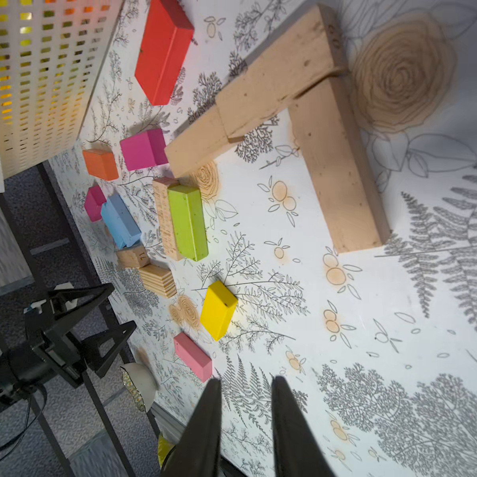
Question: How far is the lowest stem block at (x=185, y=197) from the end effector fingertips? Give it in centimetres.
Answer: roughly 16.0 cm

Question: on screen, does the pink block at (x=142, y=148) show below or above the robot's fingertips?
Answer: The pink block at (x=142, y=148) appears above the robot's fingertips in the image.

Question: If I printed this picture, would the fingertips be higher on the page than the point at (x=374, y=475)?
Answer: Yes.

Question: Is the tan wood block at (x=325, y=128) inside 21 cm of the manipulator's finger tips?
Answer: yes

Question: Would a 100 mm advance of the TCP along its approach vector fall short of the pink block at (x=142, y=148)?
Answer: yes

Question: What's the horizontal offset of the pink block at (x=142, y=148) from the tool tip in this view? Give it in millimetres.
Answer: It comes to 93 mm to the left.

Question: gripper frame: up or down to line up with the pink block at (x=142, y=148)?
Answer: Go up.

